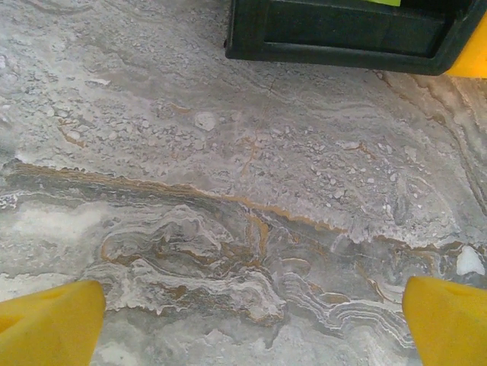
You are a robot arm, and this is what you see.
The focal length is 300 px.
Q1. How far must I push the gripper forward so the fingertips line up with the black container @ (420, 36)?
1. 5.8 cm
2. 9.2 cm
A1. 2

Q2. Does aligning the hand with the black container involve moving right?
1. Yes
2. No
A2. 1

Q3. Up or down, in the image from the gripper's camera, to point the fingers at the black container?
1. down
2. up
A3. 2

